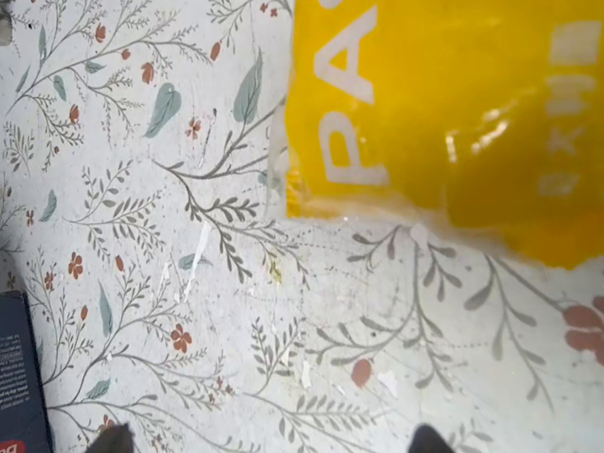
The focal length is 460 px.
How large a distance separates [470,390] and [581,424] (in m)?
0.031

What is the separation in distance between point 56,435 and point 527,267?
308 millimetres

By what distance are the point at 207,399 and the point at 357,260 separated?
10.6cm

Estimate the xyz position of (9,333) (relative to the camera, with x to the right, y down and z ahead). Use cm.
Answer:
(-20.3, 6.8, 30.8)

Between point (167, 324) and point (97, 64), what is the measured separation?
0.516 ft

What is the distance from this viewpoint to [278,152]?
0.199 meters

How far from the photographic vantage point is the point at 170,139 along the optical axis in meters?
0.237

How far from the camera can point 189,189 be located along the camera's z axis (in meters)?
0.231

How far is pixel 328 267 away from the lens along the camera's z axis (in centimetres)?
18.8

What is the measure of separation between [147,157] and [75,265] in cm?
9.5

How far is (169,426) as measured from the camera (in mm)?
244

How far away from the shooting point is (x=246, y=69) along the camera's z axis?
207mm

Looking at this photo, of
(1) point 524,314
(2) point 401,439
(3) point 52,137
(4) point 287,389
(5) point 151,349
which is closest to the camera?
(1) point 524,314

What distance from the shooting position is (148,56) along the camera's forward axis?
0.245m

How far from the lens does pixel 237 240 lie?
0.214 m

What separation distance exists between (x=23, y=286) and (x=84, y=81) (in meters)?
0.154

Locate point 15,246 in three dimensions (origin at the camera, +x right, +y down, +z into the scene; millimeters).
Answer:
(-220, 14, 336)

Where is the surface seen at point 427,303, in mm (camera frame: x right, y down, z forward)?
(43, 25, 168)

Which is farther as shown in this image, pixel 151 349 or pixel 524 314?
pixel 151 349

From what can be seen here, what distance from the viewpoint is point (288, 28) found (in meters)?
0.194

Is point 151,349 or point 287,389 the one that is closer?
point 287,389

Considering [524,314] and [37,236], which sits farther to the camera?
[37,236]

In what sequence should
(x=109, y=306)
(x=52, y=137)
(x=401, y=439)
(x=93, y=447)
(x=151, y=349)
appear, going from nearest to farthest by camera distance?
(x=93, y=447), (x=401, y=439), (x=151, y=349), (x=109, y=306), (x=52, y=137)
